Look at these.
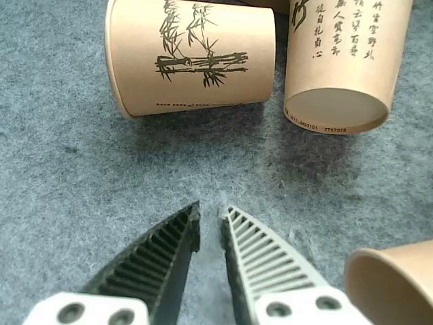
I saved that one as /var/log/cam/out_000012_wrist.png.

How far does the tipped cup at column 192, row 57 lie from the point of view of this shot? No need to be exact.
16cm
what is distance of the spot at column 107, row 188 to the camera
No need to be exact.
20cm
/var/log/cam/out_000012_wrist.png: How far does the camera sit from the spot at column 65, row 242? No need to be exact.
19cm
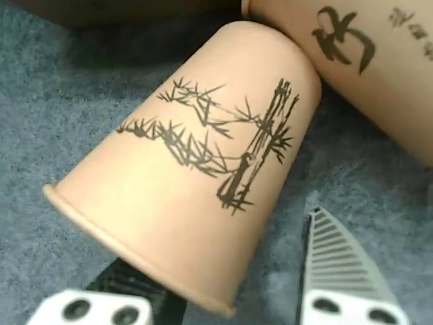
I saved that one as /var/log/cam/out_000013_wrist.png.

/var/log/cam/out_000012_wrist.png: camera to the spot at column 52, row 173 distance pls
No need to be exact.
21cm
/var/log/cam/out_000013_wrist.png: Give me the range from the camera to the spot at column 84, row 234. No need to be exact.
20cm
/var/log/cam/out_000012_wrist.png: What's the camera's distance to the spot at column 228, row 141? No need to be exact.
20cm
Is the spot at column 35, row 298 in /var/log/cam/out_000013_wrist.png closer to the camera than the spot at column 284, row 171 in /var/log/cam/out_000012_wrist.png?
No
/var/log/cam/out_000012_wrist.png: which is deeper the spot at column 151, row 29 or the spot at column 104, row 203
The spot at column 104, row 203
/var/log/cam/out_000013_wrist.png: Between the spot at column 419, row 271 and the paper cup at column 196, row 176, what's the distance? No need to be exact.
12cm
